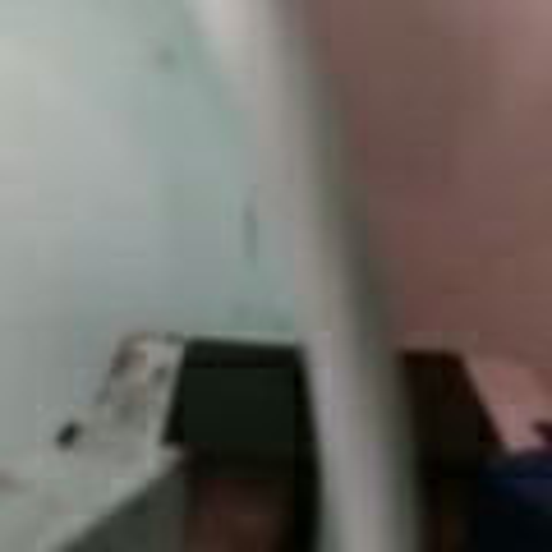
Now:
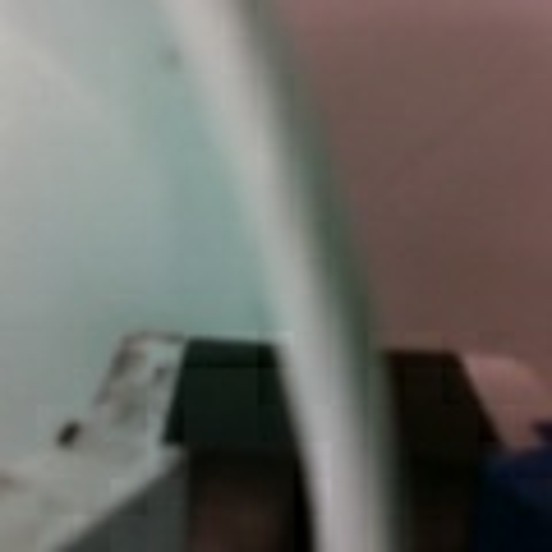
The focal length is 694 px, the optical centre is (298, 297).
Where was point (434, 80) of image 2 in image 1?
[476, 182]
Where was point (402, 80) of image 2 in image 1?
[425, 179]
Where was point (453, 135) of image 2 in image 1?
[499, 272]
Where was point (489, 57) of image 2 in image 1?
out of view
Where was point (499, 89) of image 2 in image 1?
out of view
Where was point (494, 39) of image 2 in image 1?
out of view
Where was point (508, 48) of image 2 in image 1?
out of view
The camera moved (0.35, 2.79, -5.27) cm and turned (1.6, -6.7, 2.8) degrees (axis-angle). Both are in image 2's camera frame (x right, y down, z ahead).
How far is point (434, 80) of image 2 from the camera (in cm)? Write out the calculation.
Match in image 1: (476, 182)
Lens distortion: small
Without the rotation = (476, 182) rotated by (-1.6, 6.7, -2.8) degrees = (559, 187)
Shift in x = 559 - 434 = 125 px
Pixels from centre = 559 - 298 = 261 px
Depth = (focal length * move right - pixels from centre * move ahead) / shift = (694 * 0.35 - 261 * (-5.27)) / 125 = (242.9 - (-1375.47)) / 125 = 1618.37 / 125 = 12.9 cm
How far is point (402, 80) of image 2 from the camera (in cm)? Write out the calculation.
Match in image 1: (425, 179)
Lens distortion: small
Without the rotation = (425, 179) rotated by (-1.6, 6.7, -2.8) degrees = (505, 188)
Shift in y = 188 - 80 = 108 px
Pixels from centre = 188 - 297 = -109 px
Depth = (focal length * move down - pixels from centre * move ahead) / shift = (694 * 2.79 - (-109) * (-5.27)) / 108 = (1936.26 - 574.43) / 108 = 1361.83 / 108 = 12.6 cm
